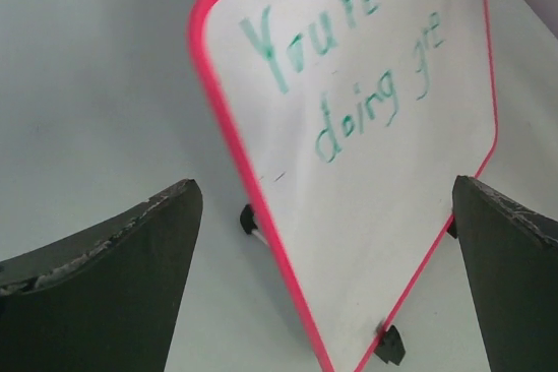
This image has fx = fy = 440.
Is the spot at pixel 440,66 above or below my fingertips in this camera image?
above
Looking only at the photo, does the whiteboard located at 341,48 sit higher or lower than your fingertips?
higher
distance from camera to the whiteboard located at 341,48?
approximately 256 millimetres
